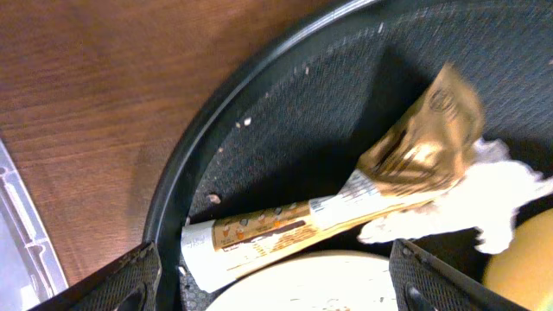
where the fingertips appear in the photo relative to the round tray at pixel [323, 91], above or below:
below
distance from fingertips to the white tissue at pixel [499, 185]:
11 centimetres
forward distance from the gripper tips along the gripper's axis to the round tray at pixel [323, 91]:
8 centimetres
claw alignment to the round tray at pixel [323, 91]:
2 centimetres right / 4 centimetres up
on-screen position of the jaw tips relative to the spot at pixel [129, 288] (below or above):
above
